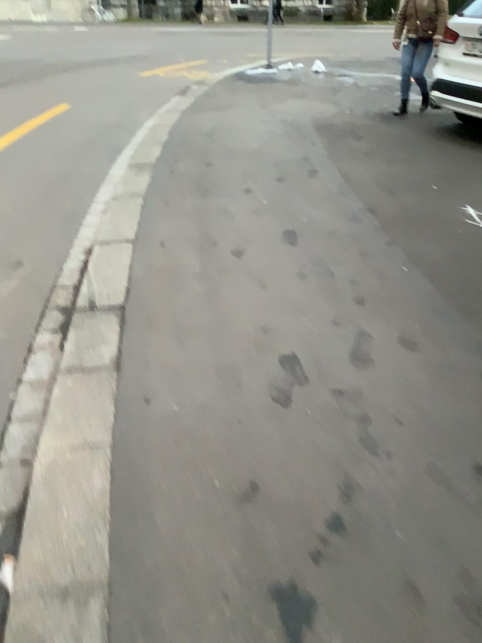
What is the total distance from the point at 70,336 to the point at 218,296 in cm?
74

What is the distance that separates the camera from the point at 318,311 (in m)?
2.53

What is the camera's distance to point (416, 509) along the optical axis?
5.02 ft

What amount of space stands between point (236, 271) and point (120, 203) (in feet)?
4.94

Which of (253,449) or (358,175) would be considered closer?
(253,449)

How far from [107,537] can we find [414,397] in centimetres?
117

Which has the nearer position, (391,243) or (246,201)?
(391,243)

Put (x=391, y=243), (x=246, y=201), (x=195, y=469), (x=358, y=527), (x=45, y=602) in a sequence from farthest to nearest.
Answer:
(x=246, y=201) → (x=391, y=243) → (x=195, y=469) → (x=358, y=527) → (x=45, y=602)

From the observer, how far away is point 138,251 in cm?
322

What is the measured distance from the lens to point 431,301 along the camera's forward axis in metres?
2.60

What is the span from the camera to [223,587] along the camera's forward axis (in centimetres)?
133

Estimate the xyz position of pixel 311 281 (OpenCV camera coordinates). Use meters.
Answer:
(0.38, -0.18, 2.81)

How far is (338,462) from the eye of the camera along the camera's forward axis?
1.69 m

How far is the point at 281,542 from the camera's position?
1.44 meters

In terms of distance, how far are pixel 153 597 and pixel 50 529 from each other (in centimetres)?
38

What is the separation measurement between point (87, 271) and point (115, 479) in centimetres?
166

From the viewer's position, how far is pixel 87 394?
2068mm

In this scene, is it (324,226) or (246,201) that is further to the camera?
(246,201)

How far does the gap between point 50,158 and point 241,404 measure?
3.97 meters

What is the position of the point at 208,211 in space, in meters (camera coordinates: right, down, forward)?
(-0.22, -0.74, 3.76)

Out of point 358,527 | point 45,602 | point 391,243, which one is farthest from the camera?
point 391,243

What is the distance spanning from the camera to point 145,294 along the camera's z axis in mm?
2756

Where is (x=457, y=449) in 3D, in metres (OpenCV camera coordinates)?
(0.71, 0.44, 1.73)
